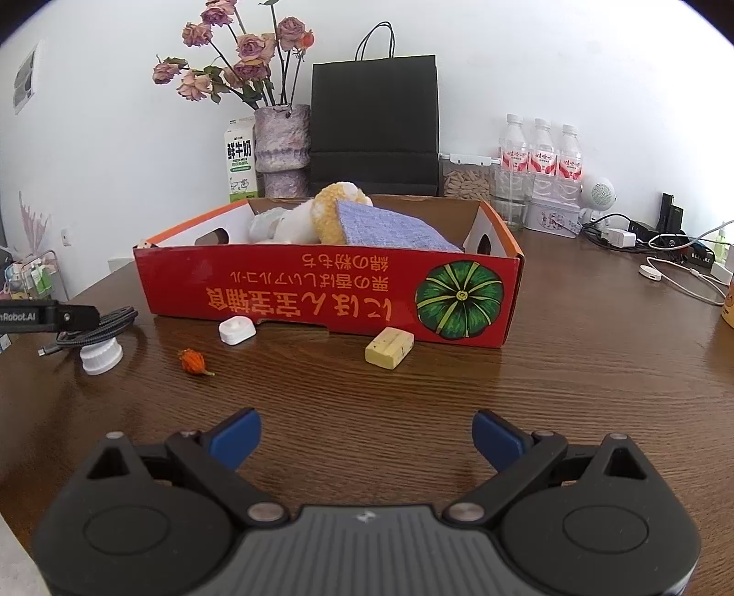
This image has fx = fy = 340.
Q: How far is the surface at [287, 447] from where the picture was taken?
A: approximately 6.5 in
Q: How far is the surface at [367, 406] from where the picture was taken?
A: approximately 7.6 in
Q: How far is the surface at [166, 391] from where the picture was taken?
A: approximately 7.9 in
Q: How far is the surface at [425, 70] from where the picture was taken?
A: approximately 18.9 in
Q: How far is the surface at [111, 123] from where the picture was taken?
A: approximately 29.9 in
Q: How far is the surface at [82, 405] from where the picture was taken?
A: approximately 7.1 in
